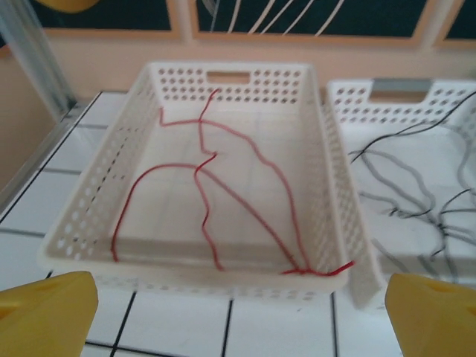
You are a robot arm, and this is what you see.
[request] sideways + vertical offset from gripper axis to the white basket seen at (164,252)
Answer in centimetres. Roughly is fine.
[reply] Aligning the claw with the white basket seen at (164,252) in the gripper frame takes 8 centimetres to the left and 14 centimetres down.
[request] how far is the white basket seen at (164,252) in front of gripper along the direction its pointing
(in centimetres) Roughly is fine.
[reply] Roughly 19 centimetres ahead of the tips.
